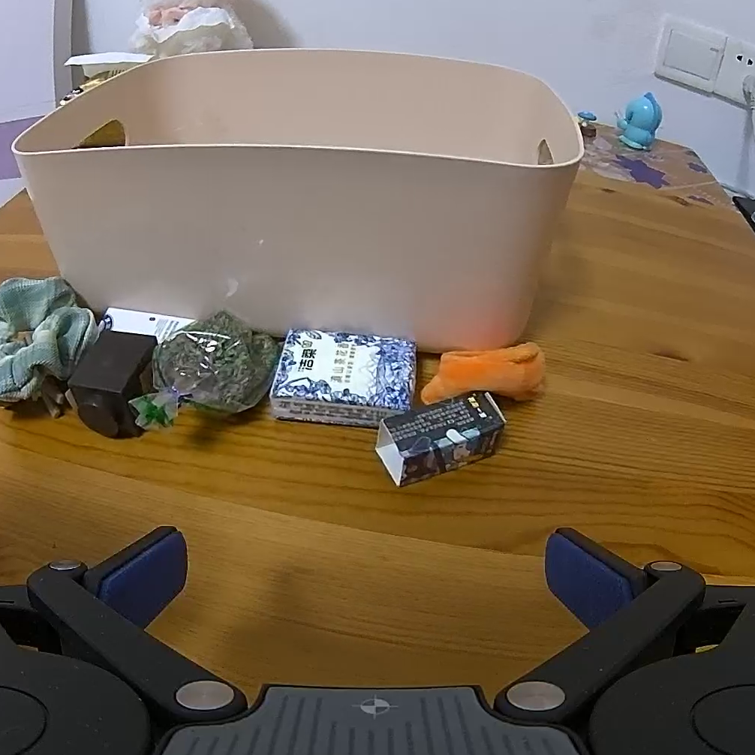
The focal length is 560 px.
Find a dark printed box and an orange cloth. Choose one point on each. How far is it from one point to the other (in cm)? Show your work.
Dark printed box: pixel (442, 437), depth ≈ 23.1 cm
Orange cloth: pixel (512, 372), depth ≈ 25.3 cm
Difference across the image ≈ 4.5 cm
Depth difference = 25.3 - 23.1 = 2.2 cm
Straight-line distance = √(difference across the image² + depth difference²) = √(4.5² + 2.2²) = 5.0 cm
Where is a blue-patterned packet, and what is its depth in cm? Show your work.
Position in the image: (338, 379)
Opposite edges: (276, 372), (413, 385)
Span in the image = √((413 - 276)² + (385 - 372)²) = 138 px
True span ≈ 6.3 cm
Depth = focal length · true span / span in the image = 560 · 6.3 / 138 = 25.6 cm
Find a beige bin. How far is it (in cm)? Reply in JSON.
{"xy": [325, 189], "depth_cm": 21.7}
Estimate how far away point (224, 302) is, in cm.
27.2
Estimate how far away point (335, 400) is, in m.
0.247
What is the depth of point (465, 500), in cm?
23.7
